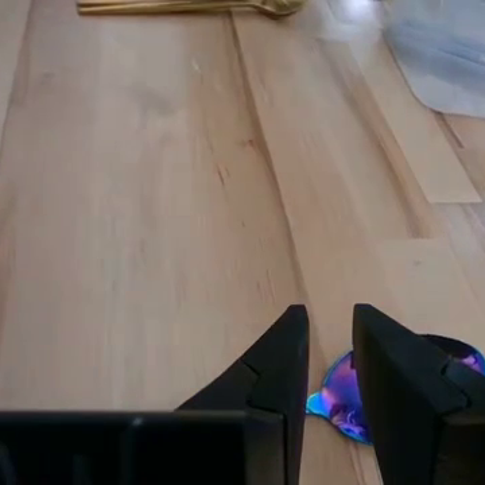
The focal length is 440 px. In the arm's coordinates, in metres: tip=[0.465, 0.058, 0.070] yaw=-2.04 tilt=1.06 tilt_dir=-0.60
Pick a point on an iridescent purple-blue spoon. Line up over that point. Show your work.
Iridescent purple-blue spoon: pixel (341, 395)
Going straight down, the gripper lands at: (276, 418)
Error right in the image ≈ 0.025 m
Error up in the image ≈ 0.009 m
Image right, in the arm's axes = (cos(yaw), sin(yaw)) = (cos(-2.04), sin(-2.04)) = (-0.452, -0.892)
Image up, in the arm's axes = (-sin(yaw), cos(yaw)) = (0.892, -0.452)
Move = error right × image right + error up × image up = 0.025 × (-0.452, -0.892) + 0.009 × (0.892, -0.452) = (-0.003, -0.026) m
New position = tip + move = (0.465, 0.058) + (-0.003, -0.026) = (0.462, 0.032) m
Distance to move = √((-0.003)² + (-0.026)²) = 0.026 m
Lined up to begin with (within 0.02 m)? 0.026 ≥ 0.02, so no
